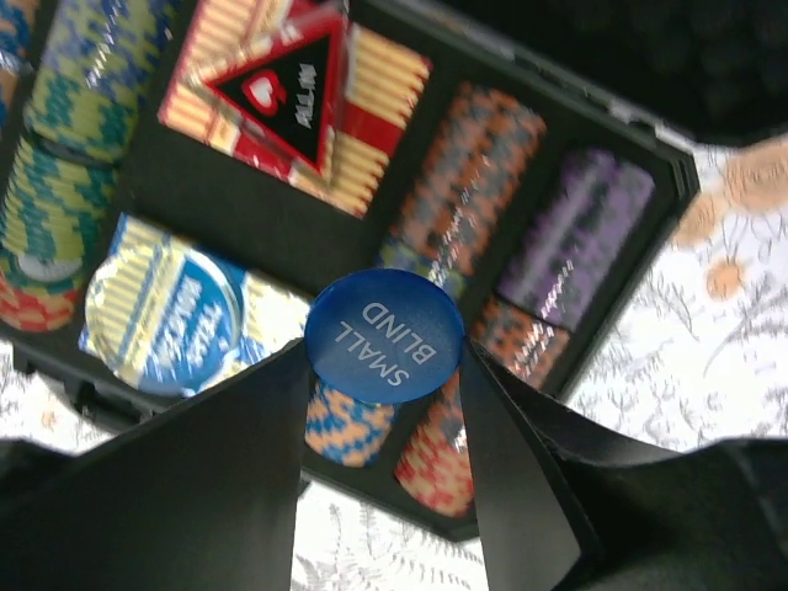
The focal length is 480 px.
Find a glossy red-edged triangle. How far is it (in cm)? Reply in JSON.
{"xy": [283, 89], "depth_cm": 18.1}
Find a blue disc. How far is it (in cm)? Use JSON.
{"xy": [384, 337], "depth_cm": 14.1}
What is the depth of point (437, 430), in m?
0.213
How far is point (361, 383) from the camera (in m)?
0.149
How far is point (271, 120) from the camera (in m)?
0.185
